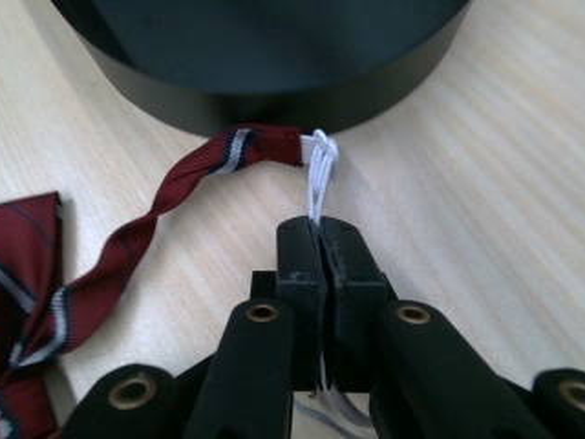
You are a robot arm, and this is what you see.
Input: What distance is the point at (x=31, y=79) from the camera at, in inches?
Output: about 5.6 in
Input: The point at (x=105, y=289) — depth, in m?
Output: about 0.112 m
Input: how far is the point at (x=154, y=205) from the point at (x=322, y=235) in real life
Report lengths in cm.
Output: about 5.8 cm
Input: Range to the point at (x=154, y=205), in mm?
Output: about 122 mm
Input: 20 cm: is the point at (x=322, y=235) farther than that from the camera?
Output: no
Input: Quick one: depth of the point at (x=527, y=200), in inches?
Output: about 5.1 in
